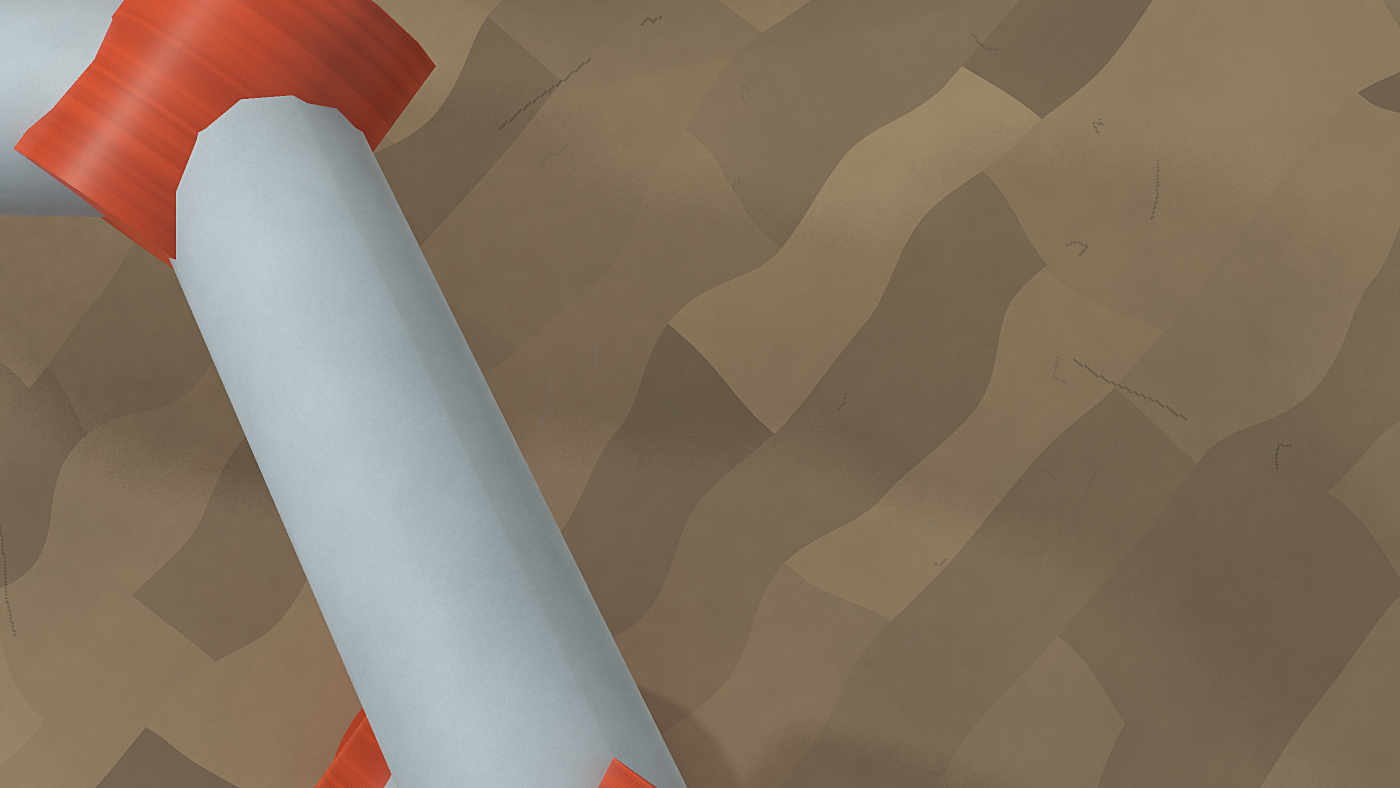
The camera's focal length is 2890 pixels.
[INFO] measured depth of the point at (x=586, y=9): 95.7 cm
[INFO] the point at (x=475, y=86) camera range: 95.3 cm
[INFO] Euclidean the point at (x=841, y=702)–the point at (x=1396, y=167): 25.3 cm
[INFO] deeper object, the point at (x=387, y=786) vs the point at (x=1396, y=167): the point at (x=1396, y=167)
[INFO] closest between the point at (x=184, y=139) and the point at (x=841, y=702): the point at (x=184, y=139)
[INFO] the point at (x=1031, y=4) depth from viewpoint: 95.5 cm
